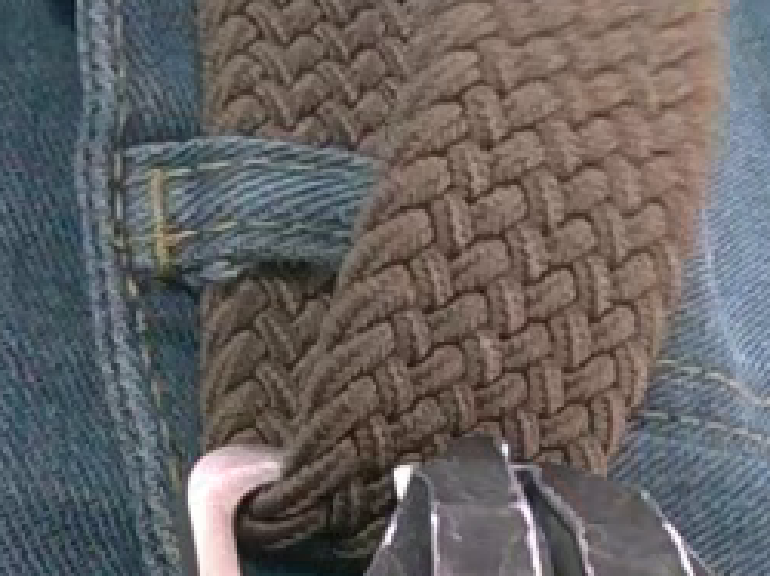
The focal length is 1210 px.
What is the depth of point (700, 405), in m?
0.136
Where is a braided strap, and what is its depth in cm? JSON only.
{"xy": [500, 303], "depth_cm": 9.9}
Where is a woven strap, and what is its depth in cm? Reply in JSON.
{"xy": [512, 41], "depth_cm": 10.6}
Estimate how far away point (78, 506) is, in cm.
9.9
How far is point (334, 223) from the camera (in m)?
0.112
